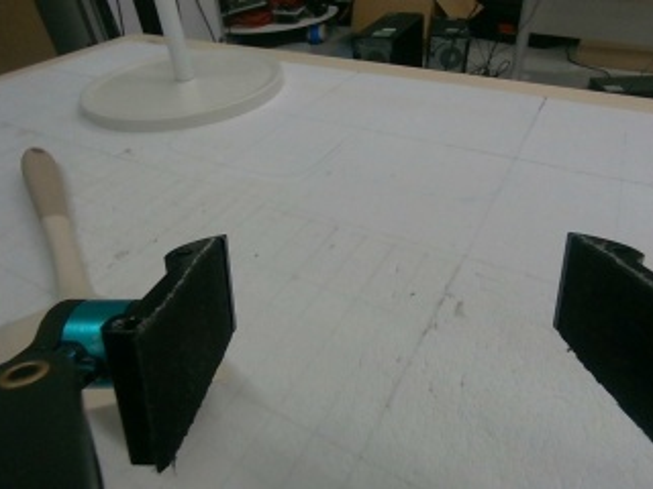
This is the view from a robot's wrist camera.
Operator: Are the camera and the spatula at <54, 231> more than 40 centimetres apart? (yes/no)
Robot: No
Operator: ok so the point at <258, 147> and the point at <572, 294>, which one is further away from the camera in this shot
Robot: The point at <258, 147>
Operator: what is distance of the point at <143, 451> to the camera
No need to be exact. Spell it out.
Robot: Seven centimetres
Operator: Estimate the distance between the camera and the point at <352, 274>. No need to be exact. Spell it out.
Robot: Twenty-four centimetres
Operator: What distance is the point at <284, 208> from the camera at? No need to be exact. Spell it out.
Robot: Thirty centimetres
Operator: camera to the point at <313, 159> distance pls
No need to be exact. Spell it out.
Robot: Thirty-five centimetres
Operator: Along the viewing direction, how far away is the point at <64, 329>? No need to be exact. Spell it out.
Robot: Eight centimetres
